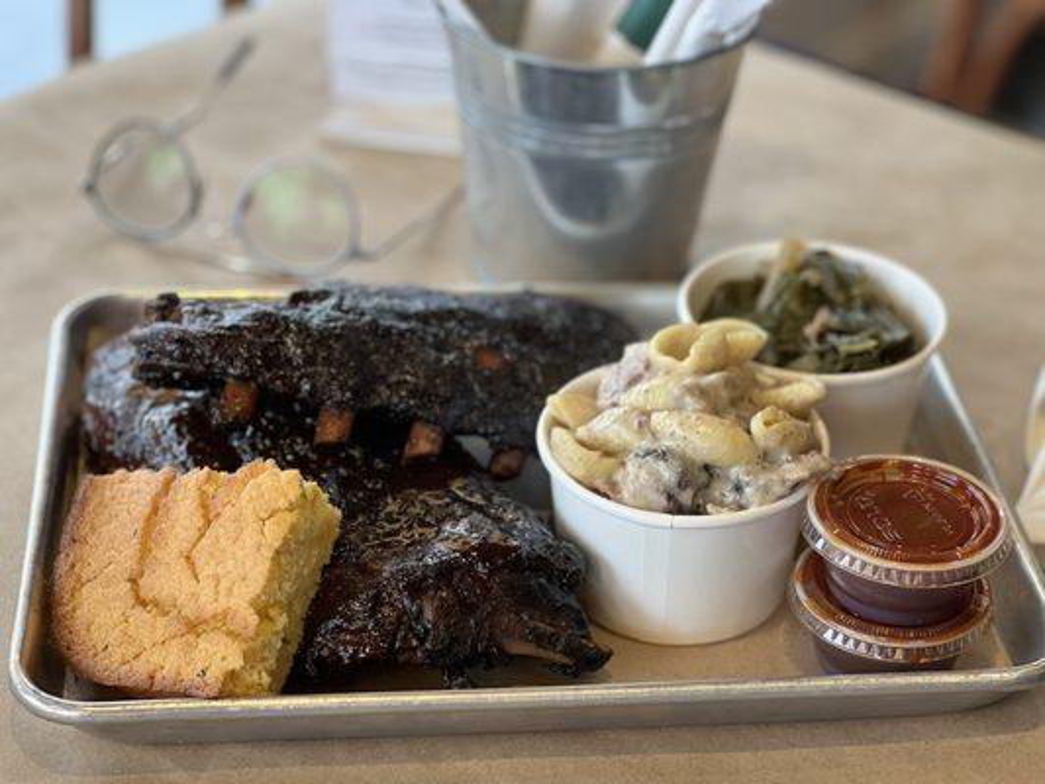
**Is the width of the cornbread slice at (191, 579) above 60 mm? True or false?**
True

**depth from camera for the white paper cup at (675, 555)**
695 mm

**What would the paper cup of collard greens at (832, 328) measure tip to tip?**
93 mm

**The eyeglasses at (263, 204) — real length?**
152 mm

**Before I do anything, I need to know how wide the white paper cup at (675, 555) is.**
96 mm

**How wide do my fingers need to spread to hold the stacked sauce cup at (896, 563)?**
68 mm

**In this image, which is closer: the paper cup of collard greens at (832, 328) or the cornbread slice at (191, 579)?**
The cornbread slice

